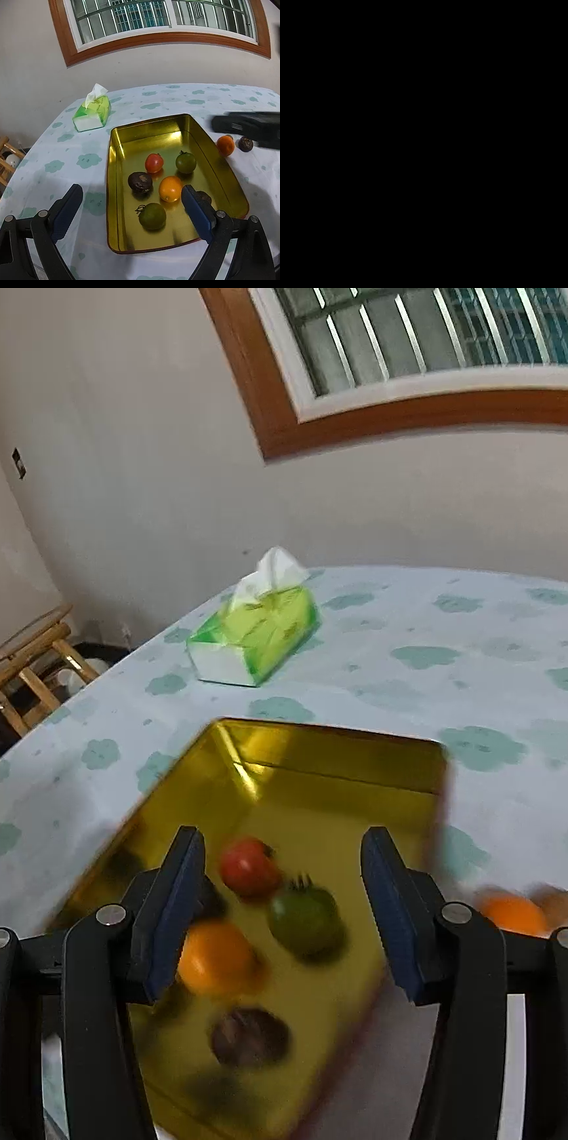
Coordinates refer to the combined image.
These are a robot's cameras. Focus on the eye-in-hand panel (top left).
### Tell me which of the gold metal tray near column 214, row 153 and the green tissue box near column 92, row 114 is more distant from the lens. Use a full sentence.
Comparing the gold metal tray near column 214, row 153 with the green tissue box near column 92, row 114, the object at greater depth is the green tissue box.

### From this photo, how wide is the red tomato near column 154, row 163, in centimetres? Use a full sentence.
Width-wise, the red tomato near column 154, row 163 comes in at 3 cm.

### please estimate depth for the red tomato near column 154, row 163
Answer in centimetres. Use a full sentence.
The estimated depth of the red tomato near column 154, row 163 from the camera is 22 cm.

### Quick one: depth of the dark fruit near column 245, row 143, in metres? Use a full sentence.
Measured from the camera, the dark fruit near column 245, row 143 is 0.21 m away.

